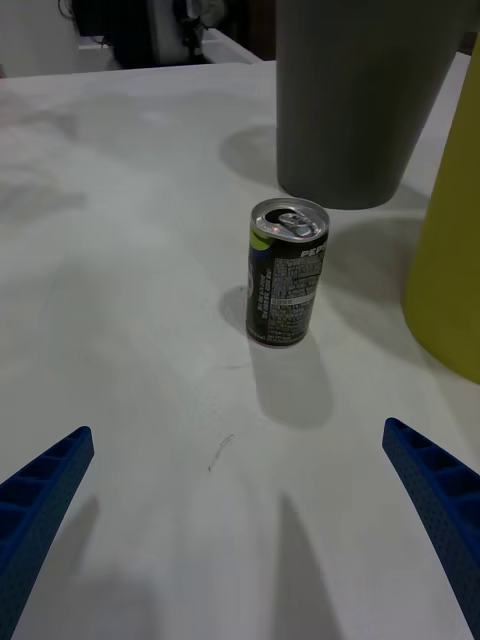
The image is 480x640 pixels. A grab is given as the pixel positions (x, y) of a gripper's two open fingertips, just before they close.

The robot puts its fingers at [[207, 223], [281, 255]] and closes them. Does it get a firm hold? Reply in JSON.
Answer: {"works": false, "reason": "finger_hits_object"}

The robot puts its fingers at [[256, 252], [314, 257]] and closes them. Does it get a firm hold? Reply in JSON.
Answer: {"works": false, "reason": "too_narrow"}

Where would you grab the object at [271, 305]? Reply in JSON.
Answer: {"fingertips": [[234, 247], [337, 262]]}

